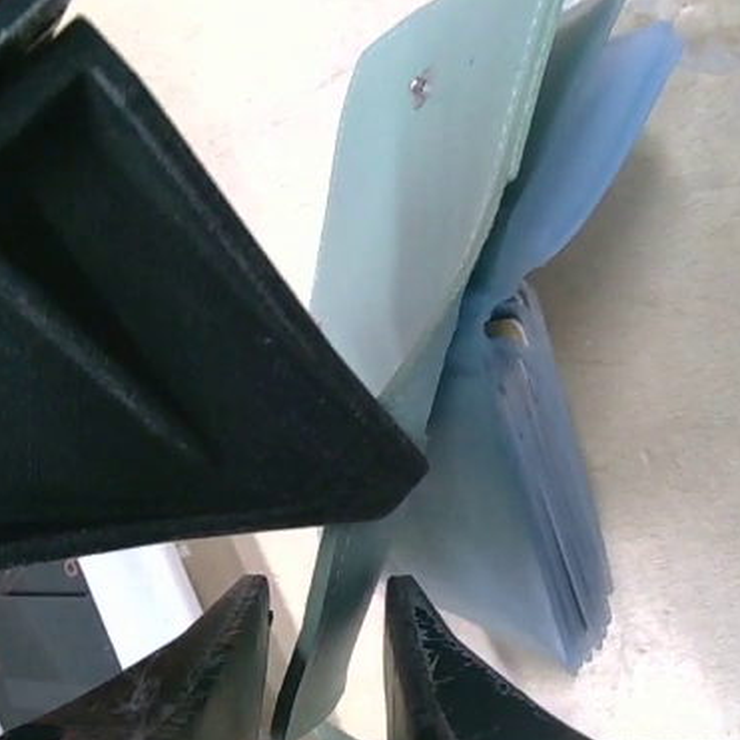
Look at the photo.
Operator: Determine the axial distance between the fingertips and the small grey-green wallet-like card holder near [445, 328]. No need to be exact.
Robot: 3 centimetres
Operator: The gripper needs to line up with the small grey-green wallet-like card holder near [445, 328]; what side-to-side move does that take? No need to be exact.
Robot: Right: 2 centimetres
